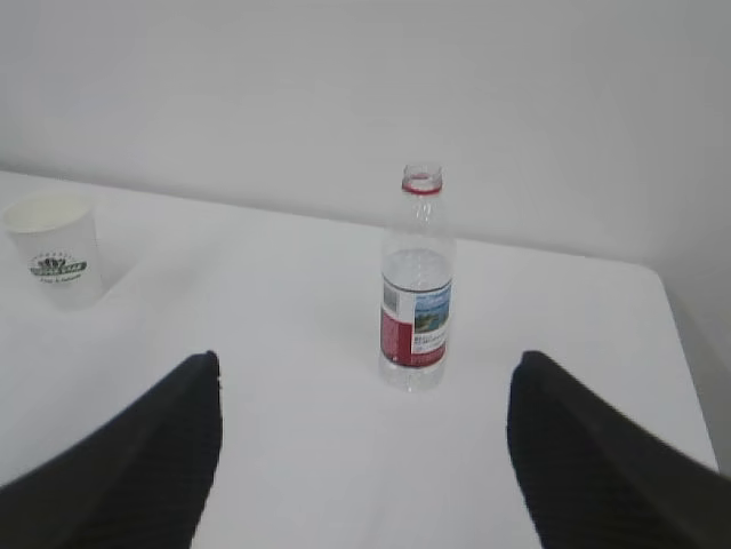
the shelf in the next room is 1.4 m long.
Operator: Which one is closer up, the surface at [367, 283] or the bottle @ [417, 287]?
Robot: The bottle @ [417, 287].
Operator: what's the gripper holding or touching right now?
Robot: nothing, it's empty
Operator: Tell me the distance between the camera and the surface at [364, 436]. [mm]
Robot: Approximately 487 mm.
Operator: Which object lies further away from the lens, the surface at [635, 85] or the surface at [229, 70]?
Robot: The surface at [229, 70].
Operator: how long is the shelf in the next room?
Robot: the shelf in the next room is 1.4 m long.
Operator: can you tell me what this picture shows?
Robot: a clear plastic bottle with a red and white label and a paper cup sit on a white table, with two dark gripper fingers reaching in from the bottom.
